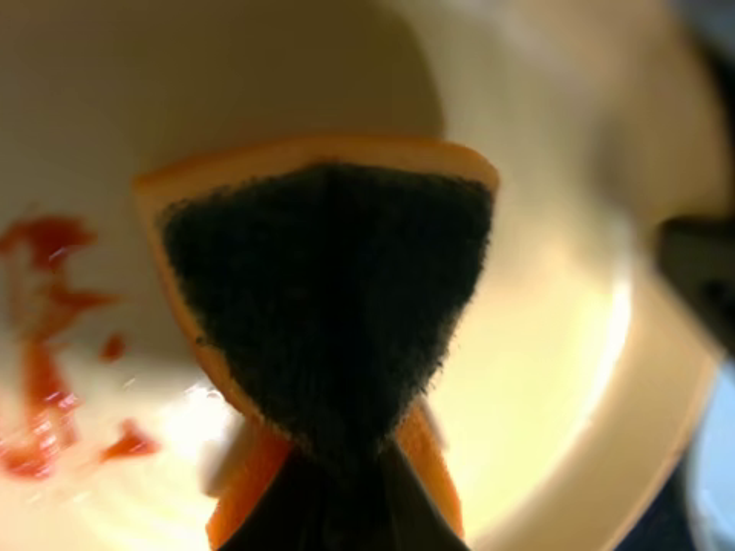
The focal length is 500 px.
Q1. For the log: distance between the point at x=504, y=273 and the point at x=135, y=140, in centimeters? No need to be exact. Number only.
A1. 8

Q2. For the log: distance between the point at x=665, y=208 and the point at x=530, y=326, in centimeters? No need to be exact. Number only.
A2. 4

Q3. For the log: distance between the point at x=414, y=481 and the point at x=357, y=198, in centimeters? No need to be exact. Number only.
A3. 4

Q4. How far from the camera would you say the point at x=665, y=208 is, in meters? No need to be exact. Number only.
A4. 0.11

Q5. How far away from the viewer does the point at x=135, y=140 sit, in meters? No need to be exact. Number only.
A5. 0.08

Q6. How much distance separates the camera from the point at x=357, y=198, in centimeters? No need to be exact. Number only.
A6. 7

